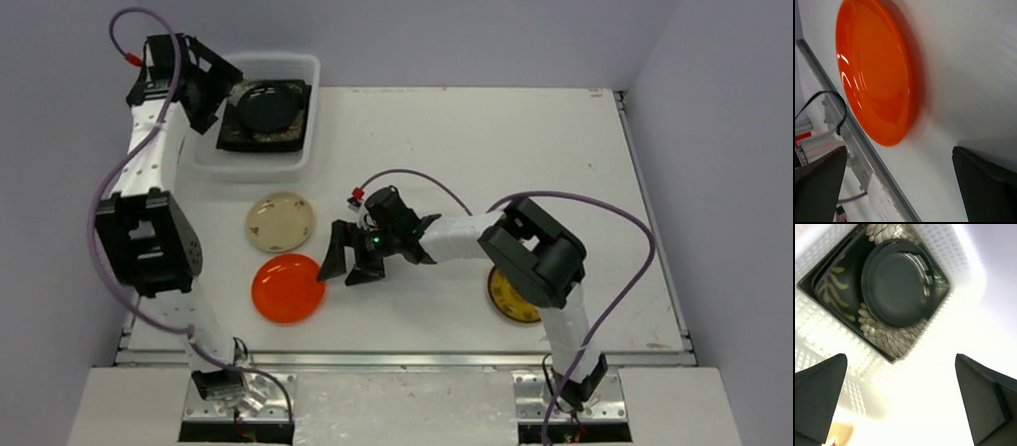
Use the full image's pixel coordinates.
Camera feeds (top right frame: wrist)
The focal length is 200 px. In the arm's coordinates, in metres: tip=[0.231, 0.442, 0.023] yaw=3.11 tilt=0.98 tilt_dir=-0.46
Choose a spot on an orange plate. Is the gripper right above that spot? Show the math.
Orange plate: at (877, 74)
Where the gripper would land: (935, 135)
Offset right in the image: about -0.079 m
Offset up in the image: about 0.038 m
Image right, in the arm's axes = (cos(yaw), sin(yaw)) = (cos(3.11), sin(3.11)) = (-1.000, 0.032)
Image up, in the arm's axes = (-sin(yaw), cos(yaw)) = (-0.032, -1.000)
Move = offset right * image right + offset up * image up = -0.079 * (-1.000, 0.032) + 0.038 * (-0.032, -1.000) = (0.078, -0.041) m
New position = tip + move = (0.231, 0.442) + (0.078, -0.041) = (0.309, 0.401) m
Length of the move = sqrt(0.078^2 + (-0.041)^2) = 0.088 m
Lined up (within 0.02 m)? 0.088 >= 0.02, so no
